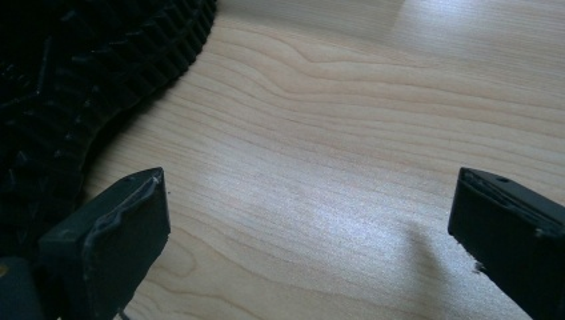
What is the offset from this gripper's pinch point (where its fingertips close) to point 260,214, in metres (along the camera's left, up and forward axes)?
(0.018, -0.016, 0.008)

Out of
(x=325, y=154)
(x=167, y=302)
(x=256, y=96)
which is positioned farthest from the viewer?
(x=256, y=96)

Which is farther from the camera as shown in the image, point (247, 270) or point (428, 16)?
point (428, 16)

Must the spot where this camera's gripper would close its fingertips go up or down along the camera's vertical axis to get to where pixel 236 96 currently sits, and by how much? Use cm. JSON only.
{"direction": "up", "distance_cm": 4.0}

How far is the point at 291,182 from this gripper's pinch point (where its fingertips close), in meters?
0.015

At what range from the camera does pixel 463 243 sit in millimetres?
84

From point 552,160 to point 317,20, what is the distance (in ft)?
0.451

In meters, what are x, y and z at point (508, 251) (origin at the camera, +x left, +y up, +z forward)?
(-0.054, -0.022, 0.069)

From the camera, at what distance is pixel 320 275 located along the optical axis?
0.349ft

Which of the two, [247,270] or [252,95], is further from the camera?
[252,95]

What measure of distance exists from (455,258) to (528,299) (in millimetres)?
40

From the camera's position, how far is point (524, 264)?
0.215 ft

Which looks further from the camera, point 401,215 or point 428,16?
point 428,16

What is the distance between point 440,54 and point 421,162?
69mm

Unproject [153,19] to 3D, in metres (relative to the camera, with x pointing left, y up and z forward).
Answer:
(0.062, 0.068, 0.140)

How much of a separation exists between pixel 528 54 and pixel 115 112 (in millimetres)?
206

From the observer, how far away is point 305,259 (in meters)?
0.110

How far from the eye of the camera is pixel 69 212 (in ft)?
0.386

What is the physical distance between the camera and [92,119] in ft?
0.404

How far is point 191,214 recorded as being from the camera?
12.4 centimetres

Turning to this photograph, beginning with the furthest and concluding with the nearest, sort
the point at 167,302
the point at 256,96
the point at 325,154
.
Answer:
the point at 256,96 → the point at 325,154 → the point at 167,302

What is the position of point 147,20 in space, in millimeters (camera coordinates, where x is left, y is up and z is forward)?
(65, 67, 138)

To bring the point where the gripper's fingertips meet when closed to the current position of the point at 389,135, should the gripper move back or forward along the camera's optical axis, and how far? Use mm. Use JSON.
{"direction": "forward", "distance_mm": 20}

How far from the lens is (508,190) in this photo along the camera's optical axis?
0.234ft

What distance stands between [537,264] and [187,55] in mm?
170

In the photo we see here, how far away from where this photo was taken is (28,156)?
102 millimetres
